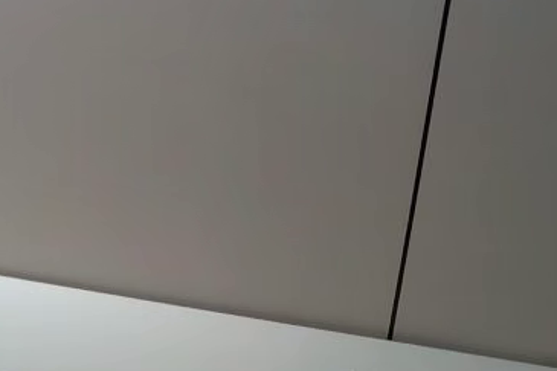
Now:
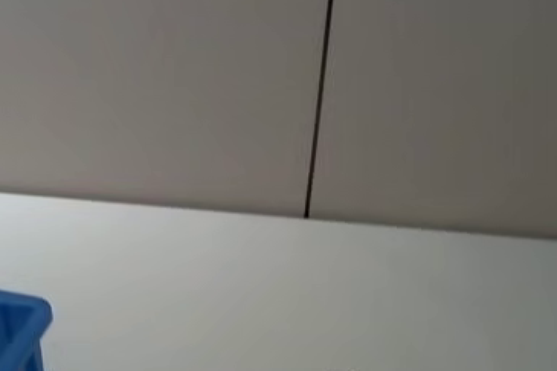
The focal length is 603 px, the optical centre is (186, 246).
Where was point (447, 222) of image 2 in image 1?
[542, 355]
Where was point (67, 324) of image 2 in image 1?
out of view
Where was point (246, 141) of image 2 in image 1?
[333, 259]
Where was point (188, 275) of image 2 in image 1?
out of view
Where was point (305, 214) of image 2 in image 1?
[390, 336]
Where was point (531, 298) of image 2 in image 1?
out of view
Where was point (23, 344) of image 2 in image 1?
out of view
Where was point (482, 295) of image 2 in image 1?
out of view
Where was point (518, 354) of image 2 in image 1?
out of view
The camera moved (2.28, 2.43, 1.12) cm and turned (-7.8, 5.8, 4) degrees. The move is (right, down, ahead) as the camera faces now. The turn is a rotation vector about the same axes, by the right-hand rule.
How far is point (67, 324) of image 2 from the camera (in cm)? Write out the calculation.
Same point in image 1: out of view, so can't triangulate
Estimated depth ≈ 44.2 cm
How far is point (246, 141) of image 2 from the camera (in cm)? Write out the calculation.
Same point in image 1: (333, 259)
Lens distortion: small
With the camera's turn undone = (333, 259) rotated by (7.8, -5.8, -4) degrees = (268, 169)
Parallax in y = 169 - 141 = 28 px
Pixels from centre = 169 - 246 = -77 px
Depth = (focal length * move down - pixels from centre * move ahead) / parallax = (603 * 2.43 - (-77) * 1.12) / 28 = (1465.29 - (-86.24)) / 28 = 1551.53 / 28 = 55.4 cm
